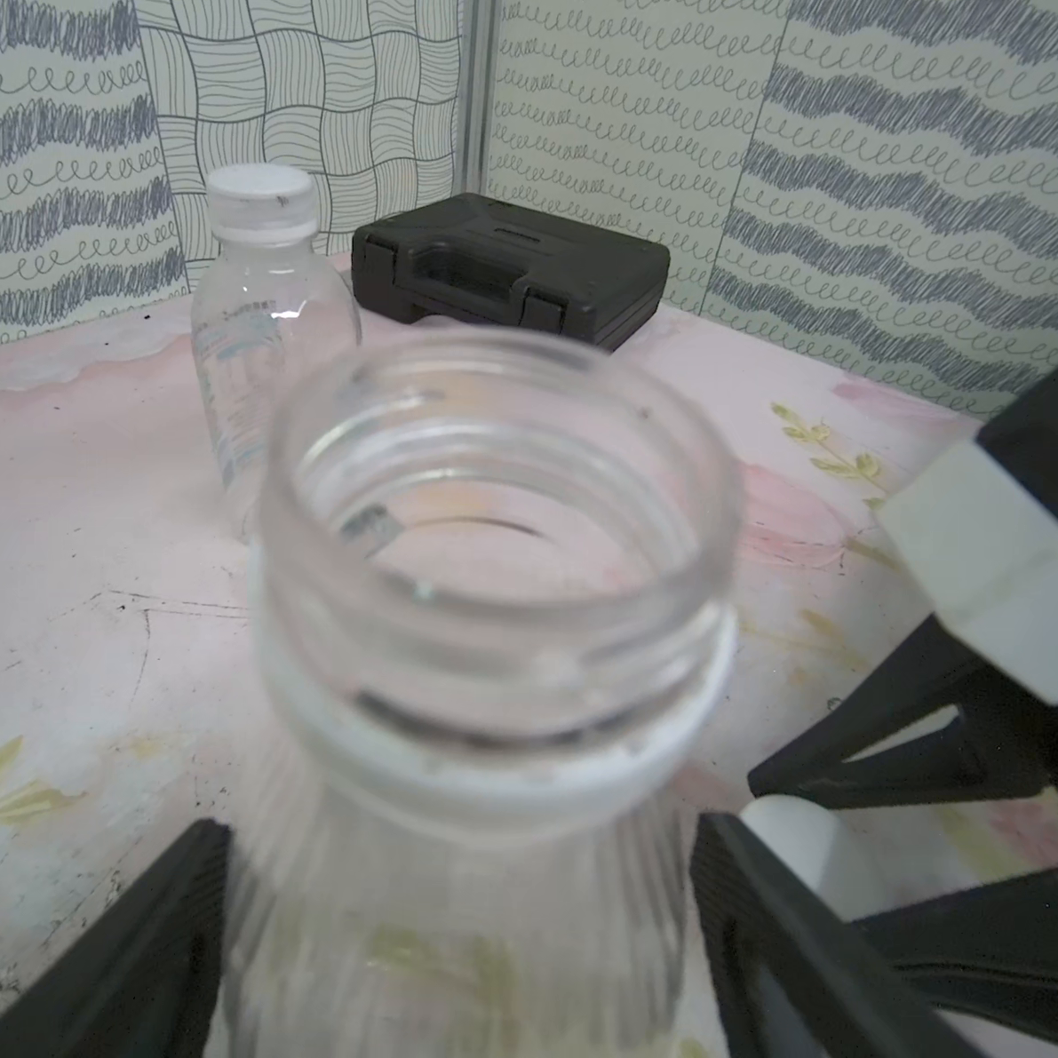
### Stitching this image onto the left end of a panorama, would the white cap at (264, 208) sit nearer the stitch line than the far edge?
no

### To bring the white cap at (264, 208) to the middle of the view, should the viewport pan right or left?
left

